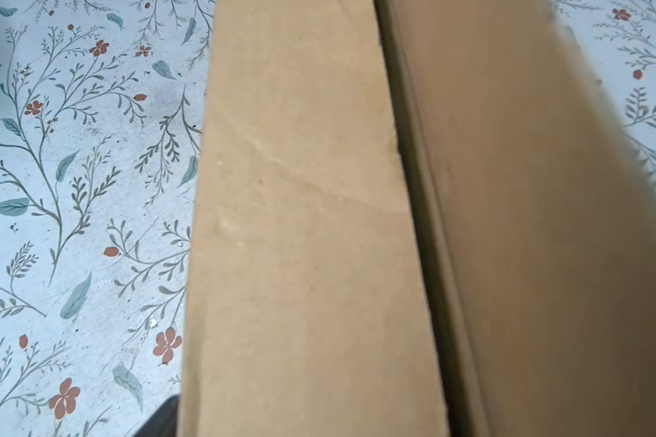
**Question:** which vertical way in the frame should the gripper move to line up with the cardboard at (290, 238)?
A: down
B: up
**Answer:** B

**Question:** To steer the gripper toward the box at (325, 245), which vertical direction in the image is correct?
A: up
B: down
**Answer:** A

